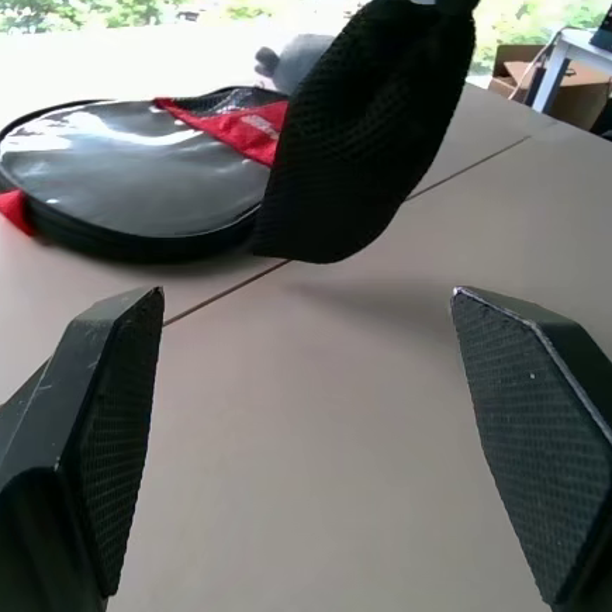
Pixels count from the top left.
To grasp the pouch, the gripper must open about 59 millimetres.
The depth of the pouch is 215 millimetres.
